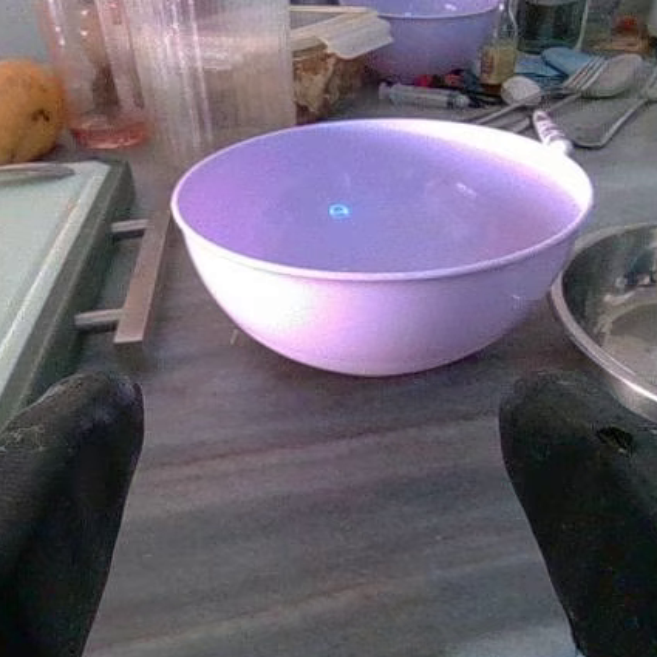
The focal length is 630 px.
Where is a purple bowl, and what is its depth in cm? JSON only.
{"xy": [379, 232], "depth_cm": 26.0}
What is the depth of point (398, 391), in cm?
21.5
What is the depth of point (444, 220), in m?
0.252
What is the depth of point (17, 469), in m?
0.066
